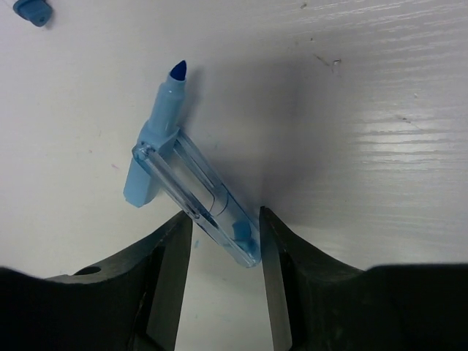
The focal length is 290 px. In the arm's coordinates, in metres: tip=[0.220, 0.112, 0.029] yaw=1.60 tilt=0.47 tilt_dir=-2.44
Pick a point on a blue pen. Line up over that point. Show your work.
Blue pen: pixel (243, 239)
Where the gripper would land: (225, 215)
Gap right in the image ≈ 0.011 m
Gap up in the image ≈ -0.011 m
Image right, in the arm's axes = (cos(yaw), sin(yaw)) = (cos(1.60), sin(1.60)) = (-0.029, 1.000)
Image up, in the arm's axes = (-sin(yaw), cos(yaw)) = (-1.000, -0.029)
Move = gap right × image right + gap up × image up = 0.011 × (-0.029, 1.000) + (-0.011) × (-1.000, -0.029) = (0.011, 0.011) m
New position = tip + move = (0.220, 0.112) + (0.011, 0.011) = (0.231, 0.123) m
Distance to move = √(0.011² + 0.011²) = 0.016 m
Lined up before the move (within 0.02 m)? 0.016 < 0.02, so yes
